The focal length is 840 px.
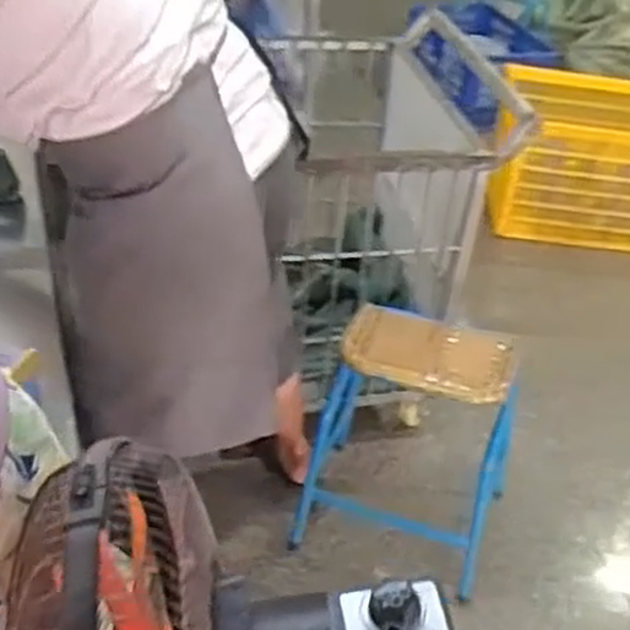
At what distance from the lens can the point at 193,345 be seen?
1.245 m

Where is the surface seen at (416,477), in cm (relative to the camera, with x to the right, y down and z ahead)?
(24.0, 38.5, 194.2)

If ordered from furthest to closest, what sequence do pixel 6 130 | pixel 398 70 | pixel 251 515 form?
1. pixel 398 70
2. pixel 251 515
3. pixel 6 130

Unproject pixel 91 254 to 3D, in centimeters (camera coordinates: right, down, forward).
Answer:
(-28.3, -7.0, 115.5)

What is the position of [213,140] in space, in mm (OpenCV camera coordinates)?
(-120, -209, 1119)

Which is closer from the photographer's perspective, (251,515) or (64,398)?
(64,398)

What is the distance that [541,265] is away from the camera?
112.61 inches

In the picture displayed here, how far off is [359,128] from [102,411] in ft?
4.569

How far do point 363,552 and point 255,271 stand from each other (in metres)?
0.874

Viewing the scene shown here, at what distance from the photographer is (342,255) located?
1.759 meters

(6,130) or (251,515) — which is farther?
(251,515)

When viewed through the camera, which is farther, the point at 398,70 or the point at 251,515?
the point at 398,70

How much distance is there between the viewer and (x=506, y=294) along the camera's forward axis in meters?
2.794

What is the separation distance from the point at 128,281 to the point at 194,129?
224 millimetres

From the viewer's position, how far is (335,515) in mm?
1912

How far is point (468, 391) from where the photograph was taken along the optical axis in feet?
4.721

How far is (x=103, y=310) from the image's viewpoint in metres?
1.203

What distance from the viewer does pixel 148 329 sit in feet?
4.022

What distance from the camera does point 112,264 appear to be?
1.171 m

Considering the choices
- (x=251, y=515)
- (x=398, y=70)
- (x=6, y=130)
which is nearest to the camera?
(x=6, y=130)

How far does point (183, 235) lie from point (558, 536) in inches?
43.82

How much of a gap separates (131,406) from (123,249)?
0.791 feet

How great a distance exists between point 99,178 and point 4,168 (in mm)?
405
